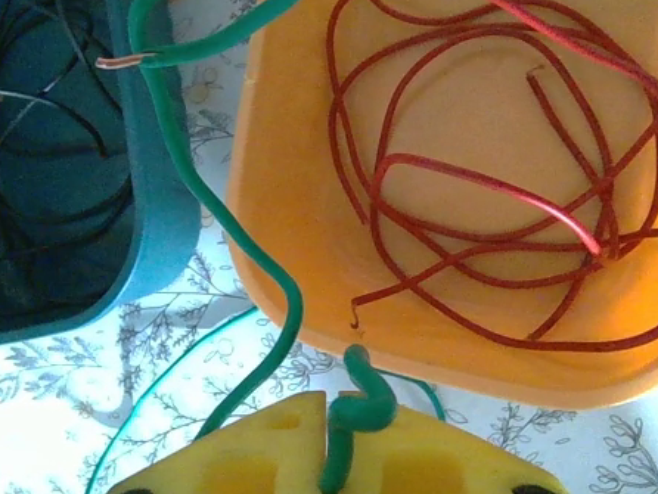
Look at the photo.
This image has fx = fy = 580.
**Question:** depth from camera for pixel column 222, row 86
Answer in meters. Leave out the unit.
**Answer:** 0.286

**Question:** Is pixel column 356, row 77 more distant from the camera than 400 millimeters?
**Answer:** no

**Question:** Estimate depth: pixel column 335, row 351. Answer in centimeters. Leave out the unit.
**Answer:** 19.9

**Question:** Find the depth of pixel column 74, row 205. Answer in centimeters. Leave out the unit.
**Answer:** 31.5

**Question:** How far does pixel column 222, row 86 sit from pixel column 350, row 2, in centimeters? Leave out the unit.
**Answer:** 7.7

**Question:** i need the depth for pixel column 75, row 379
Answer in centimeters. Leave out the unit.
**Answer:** 32.0

